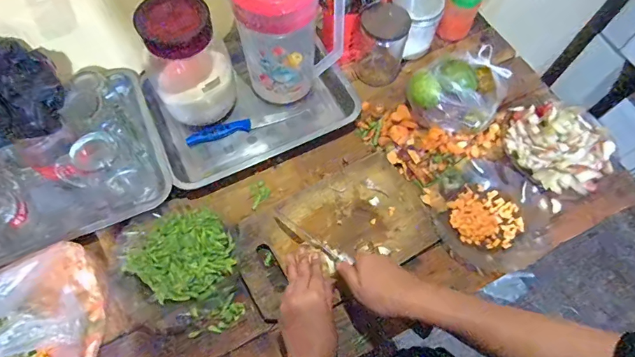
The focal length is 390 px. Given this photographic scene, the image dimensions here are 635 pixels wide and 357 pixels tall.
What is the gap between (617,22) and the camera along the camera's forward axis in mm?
1256

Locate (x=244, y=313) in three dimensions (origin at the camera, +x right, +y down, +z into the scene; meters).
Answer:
(-0.104, 0.192, 0.560)

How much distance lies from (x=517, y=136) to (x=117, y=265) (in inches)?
26.57

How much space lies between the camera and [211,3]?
661 mm

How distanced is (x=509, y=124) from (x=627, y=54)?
35.31 inches

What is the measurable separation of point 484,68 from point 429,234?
328 mm

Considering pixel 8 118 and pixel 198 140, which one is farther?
pixel 198 140

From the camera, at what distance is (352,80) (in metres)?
0.750

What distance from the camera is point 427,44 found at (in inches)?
29.67

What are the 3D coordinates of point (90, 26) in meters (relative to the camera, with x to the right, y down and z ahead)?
(-0.349, -0.233, 0.602)

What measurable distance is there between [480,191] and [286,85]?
372 millimetres

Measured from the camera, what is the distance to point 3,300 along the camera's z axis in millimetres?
485

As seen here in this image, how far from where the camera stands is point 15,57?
0.549 meters

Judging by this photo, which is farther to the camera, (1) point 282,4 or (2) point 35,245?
(2) point 35,245

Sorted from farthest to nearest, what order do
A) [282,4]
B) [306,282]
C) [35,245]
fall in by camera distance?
[35,245] > [282,4] > [306,282]

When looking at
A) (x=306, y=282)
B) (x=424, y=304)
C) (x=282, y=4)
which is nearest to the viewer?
(x=424, y=304)

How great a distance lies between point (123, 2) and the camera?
0.608 m

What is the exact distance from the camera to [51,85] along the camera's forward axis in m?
0.555

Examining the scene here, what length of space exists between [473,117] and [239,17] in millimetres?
404

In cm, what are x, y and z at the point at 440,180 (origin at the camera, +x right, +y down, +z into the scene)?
(20.7, 0.3, 66.1)

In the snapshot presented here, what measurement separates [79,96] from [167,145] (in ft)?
0.482

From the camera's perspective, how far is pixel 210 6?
2.185ft
